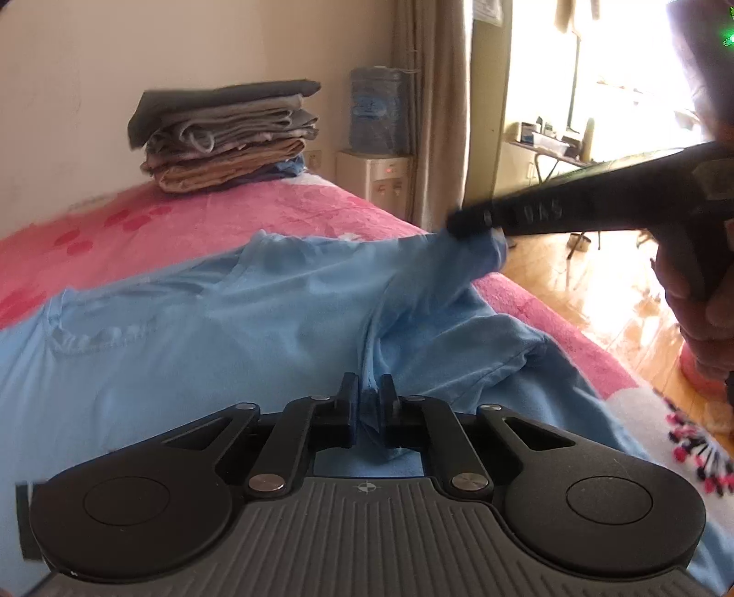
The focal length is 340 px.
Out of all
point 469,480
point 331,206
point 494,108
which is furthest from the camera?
point 494,108

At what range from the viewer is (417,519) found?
5.1 cm

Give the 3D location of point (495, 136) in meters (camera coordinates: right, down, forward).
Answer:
(0.598, -0.775, 1.396)

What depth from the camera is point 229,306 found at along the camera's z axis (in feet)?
0.692

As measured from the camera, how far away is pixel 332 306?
0.212 meters

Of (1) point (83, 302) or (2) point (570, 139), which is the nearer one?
(1) point (83, 302)

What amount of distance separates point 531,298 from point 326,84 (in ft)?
4.511

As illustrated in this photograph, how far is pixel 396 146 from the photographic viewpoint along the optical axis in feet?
4.405

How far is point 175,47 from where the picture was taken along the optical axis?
0.841m

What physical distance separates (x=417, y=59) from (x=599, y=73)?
5.040 ft

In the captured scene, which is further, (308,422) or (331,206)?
(331,206)

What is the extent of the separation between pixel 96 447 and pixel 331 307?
0.528 ft

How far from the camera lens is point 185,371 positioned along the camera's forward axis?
0.169 metres

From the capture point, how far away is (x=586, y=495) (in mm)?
50

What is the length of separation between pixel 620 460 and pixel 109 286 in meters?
0.344

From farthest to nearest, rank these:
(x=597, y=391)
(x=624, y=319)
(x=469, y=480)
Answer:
(x=624, y=319) > (x=597, y=391) > (x=469, y=480)

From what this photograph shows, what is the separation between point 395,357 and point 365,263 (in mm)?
95

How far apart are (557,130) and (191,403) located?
2036mm

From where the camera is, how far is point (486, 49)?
1.169 meters

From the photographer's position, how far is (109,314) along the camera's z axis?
210 mm

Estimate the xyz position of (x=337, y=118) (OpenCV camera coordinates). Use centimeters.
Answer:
(-13.0, -80.3, 135.0)

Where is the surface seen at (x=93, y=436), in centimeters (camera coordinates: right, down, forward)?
(-14.3, 7.0, 12.7)

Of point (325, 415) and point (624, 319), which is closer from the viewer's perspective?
point (325, 415)
